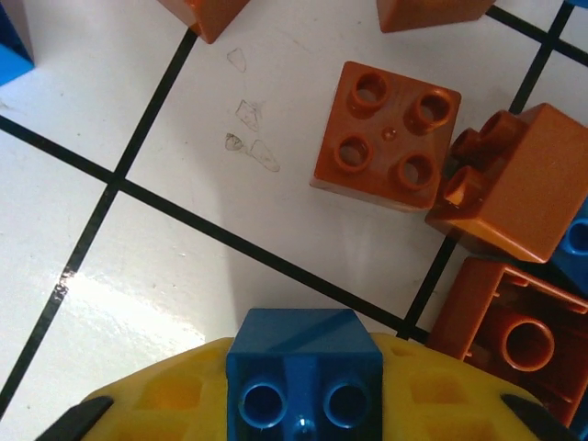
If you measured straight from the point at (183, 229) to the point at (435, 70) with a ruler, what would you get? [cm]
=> about 9.2 cm
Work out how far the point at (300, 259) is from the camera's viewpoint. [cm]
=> about 11.1 cm
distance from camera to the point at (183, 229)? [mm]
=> about 111 mm
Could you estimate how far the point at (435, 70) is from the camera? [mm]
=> about 112 mm
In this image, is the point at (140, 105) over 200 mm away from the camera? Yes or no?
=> no
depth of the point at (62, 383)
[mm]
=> about 110 mm
